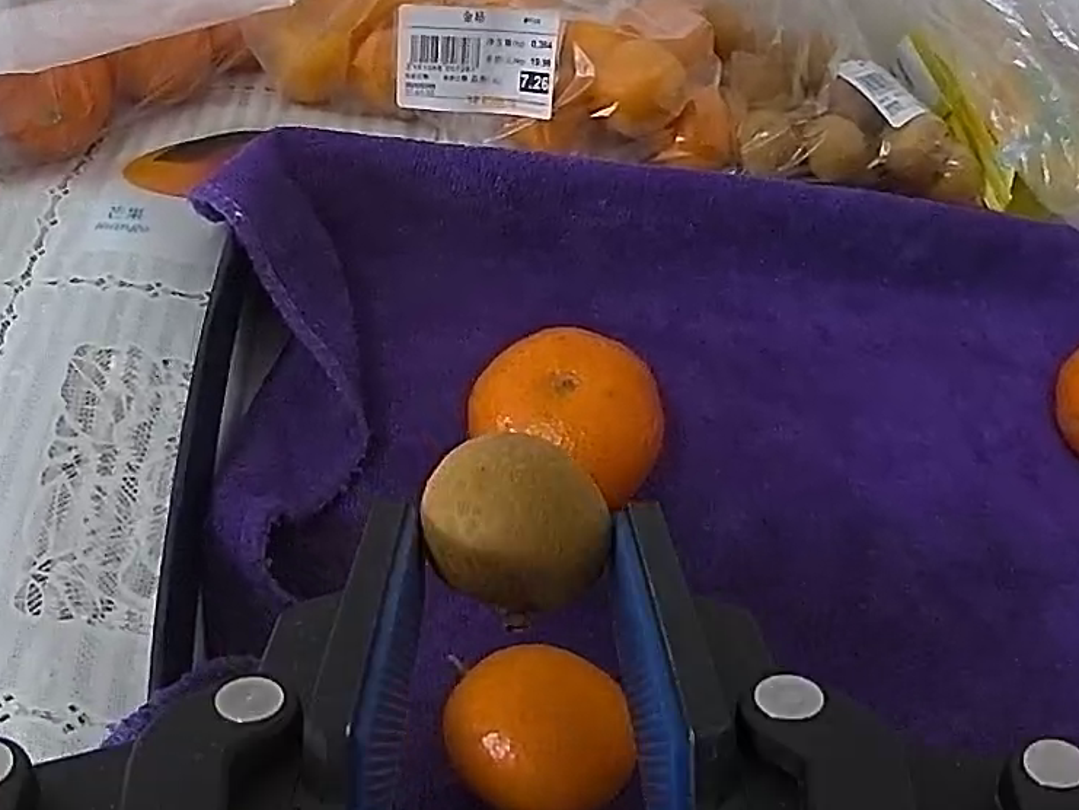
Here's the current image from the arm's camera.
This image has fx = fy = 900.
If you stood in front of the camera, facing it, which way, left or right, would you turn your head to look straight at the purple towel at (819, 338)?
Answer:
left
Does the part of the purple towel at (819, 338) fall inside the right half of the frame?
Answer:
yes
